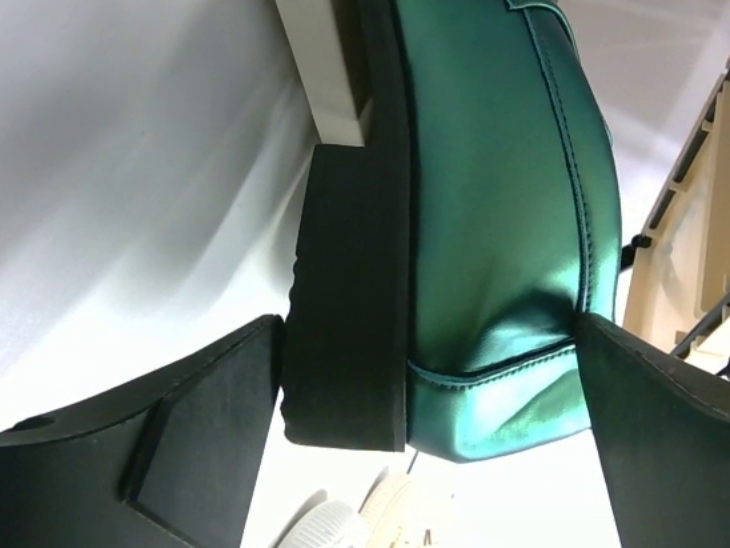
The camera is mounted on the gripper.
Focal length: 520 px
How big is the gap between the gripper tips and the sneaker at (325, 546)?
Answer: About 28.0 centimeters from the sneaker at (325, 546).
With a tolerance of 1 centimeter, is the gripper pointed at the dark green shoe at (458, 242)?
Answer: No.
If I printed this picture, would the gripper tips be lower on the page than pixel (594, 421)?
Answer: No.
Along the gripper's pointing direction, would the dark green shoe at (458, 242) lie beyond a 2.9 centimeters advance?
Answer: No.
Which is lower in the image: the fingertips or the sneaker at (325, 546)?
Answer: The sneaker at (325, 546) is lower in the image.
